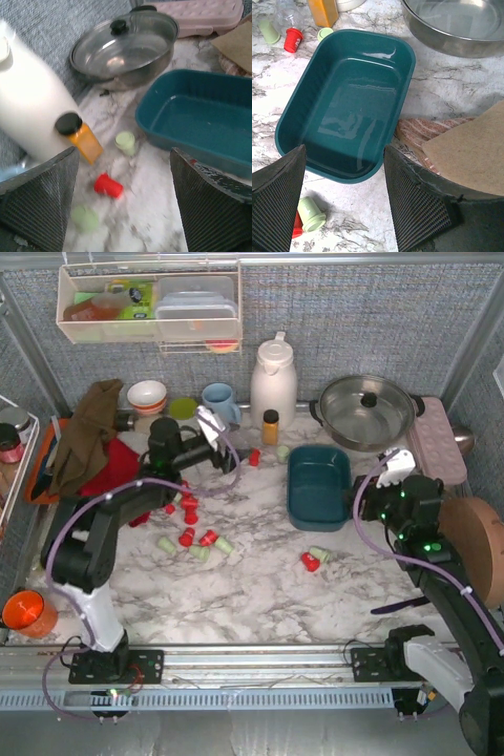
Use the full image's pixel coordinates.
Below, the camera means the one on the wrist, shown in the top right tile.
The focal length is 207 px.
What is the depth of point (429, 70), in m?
0.376
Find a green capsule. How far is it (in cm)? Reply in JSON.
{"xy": [311, 214], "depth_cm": 28.6}
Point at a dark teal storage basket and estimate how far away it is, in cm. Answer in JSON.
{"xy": [351, 99], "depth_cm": 37.5}
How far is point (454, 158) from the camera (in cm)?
26.2
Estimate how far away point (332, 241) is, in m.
0.300
